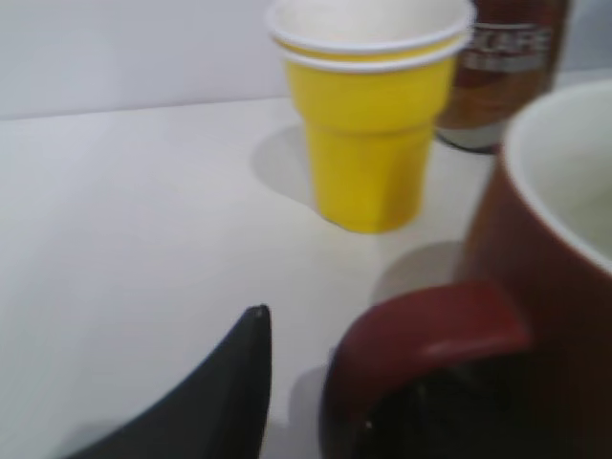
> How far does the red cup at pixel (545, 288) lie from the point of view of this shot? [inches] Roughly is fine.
3 in
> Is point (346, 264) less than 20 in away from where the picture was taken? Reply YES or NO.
YES
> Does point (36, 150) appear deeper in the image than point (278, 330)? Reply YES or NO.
YES
